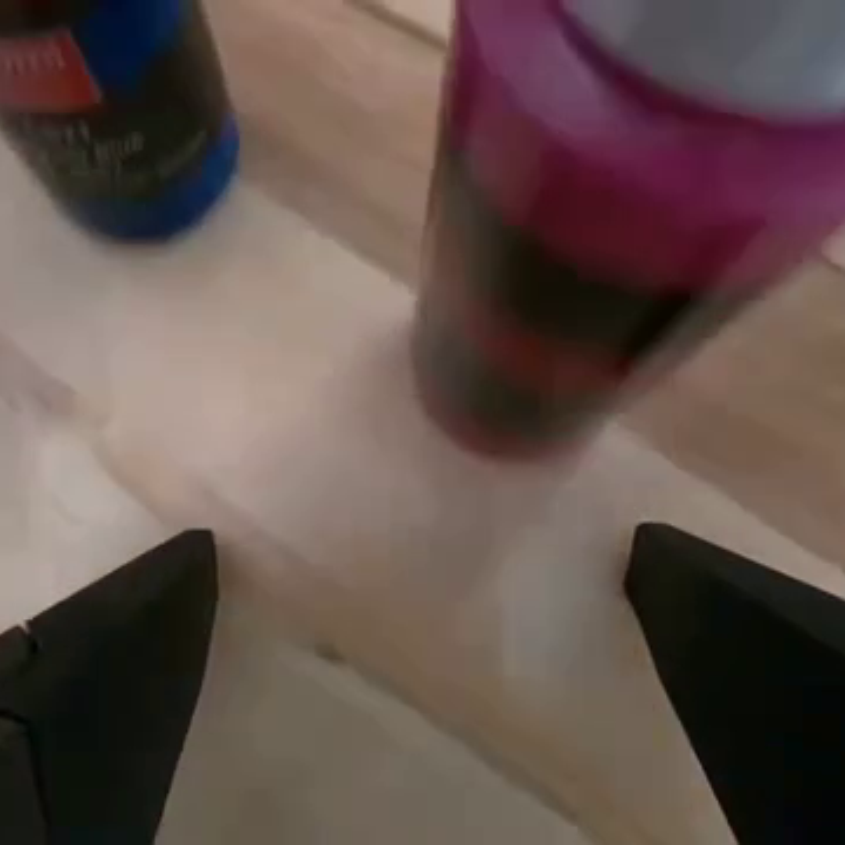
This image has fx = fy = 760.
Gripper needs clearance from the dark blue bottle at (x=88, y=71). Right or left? right
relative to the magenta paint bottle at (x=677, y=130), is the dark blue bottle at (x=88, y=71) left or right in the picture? left
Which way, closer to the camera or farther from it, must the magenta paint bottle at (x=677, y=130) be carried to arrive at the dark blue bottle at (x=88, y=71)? farther
